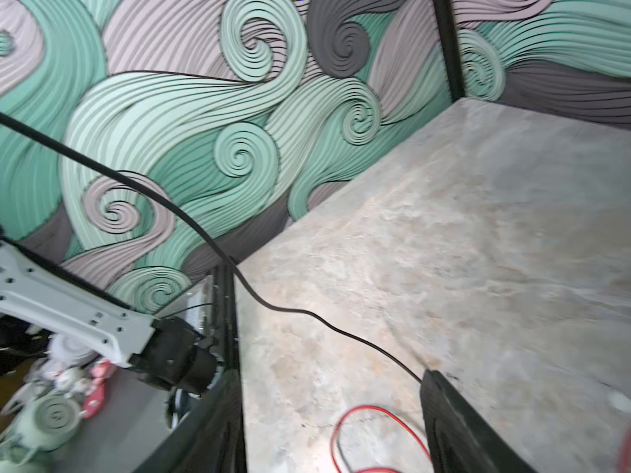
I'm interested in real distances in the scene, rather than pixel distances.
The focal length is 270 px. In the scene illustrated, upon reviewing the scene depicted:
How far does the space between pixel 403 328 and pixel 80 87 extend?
67.0 cm

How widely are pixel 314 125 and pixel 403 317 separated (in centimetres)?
46.2

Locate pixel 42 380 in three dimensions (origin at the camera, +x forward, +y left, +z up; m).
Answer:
(0.645, 0.617, -0.305)

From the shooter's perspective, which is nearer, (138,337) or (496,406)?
(496,406)

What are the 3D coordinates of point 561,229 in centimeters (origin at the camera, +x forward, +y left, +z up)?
(33.7, -32.8, 0.9)

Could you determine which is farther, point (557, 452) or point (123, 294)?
point (123, 294)

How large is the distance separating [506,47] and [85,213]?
3.055 feet

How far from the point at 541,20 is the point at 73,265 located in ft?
3.444

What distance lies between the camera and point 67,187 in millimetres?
570

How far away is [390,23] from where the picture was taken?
0.570 meters

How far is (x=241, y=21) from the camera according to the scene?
0.505 meters

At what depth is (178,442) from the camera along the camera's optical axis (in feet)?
0.214

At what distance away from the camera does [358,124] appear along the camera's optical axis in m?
0.665

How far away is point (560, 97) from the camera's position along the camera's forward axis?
1.500ft

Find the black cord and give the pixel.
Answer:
(268,306)

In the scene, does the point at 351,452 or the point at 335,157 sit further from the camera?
the point at 335,157

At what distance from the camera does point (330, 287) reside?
0.488 meters

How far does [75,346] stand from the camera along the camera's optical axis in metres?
0.690
